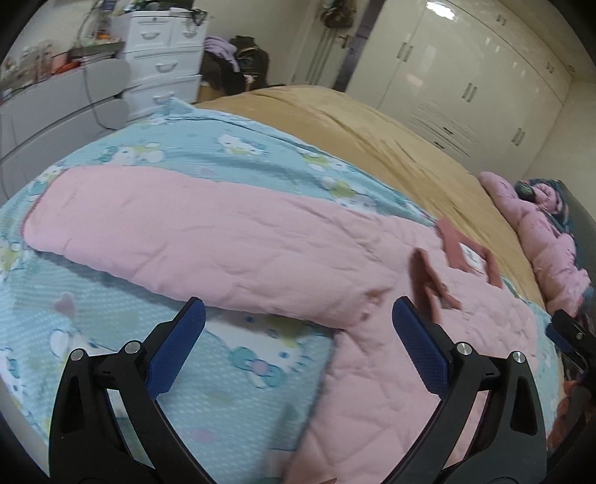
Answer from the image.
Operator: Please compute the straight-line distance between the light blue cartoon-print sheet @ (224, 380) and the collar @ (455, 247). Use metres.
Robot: 0.419 metres.
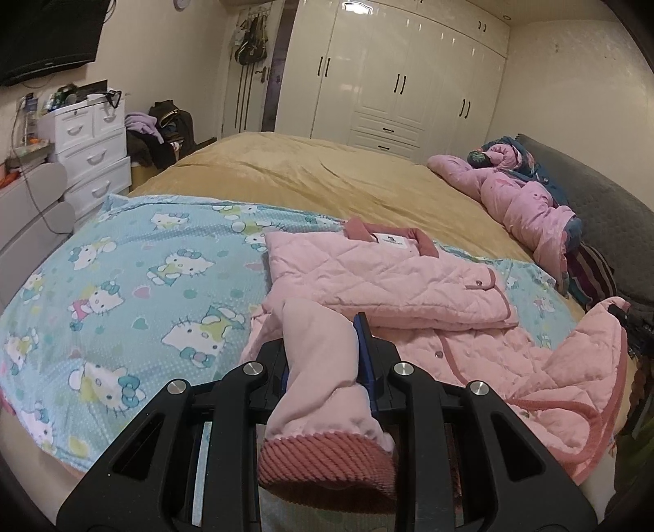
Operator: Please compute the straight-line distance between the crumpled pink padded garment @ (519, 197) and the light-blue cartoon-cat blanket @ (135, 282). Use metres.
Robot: 1.369 metres.
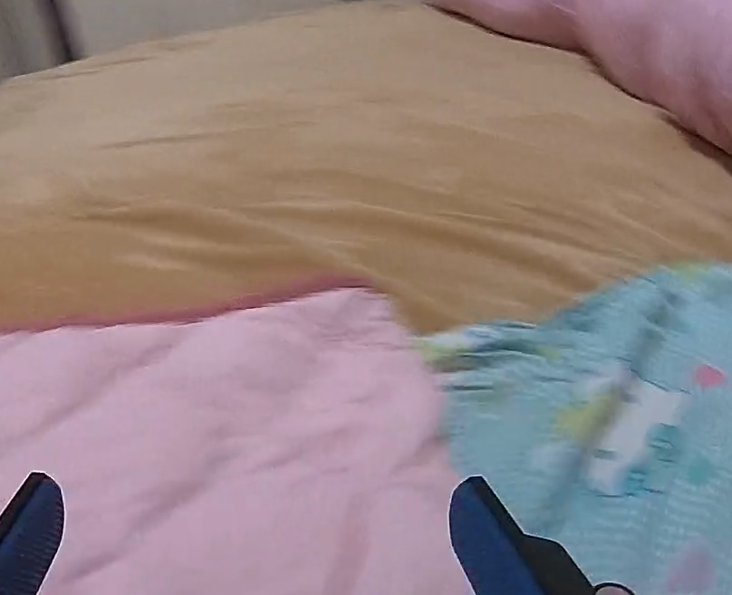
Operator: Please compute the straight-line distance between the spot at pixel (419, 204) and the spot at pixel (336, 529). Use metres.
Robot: 0.354 metres.
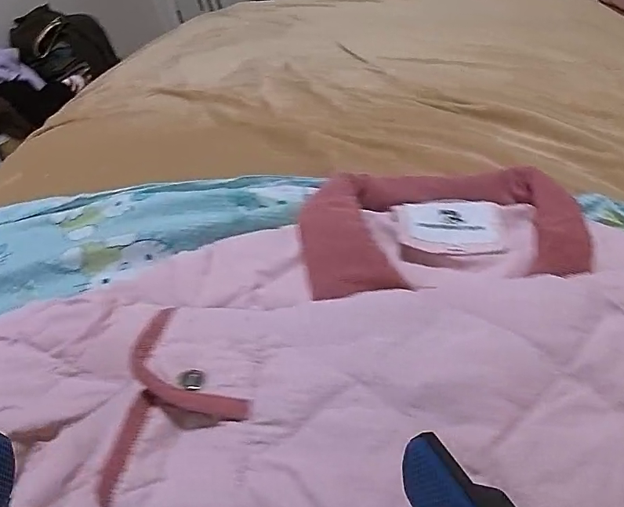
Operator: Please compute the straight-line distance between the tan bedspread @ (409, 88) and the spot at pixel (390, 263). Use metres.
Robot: 0.411 metres.
